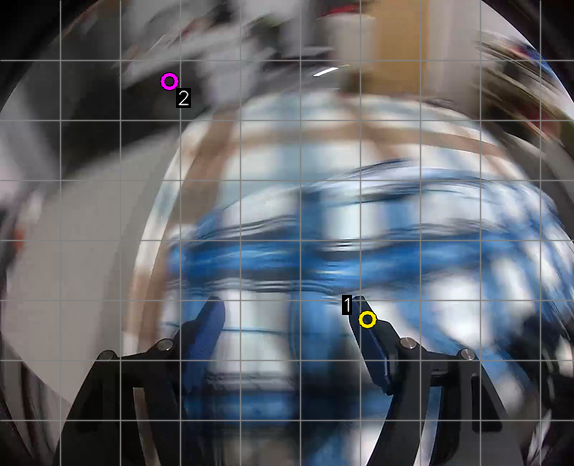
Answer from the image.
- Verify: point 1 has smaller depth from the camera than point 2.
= Yes.
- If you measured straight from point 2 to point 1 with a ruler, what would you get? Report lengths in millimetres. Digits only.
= 1701
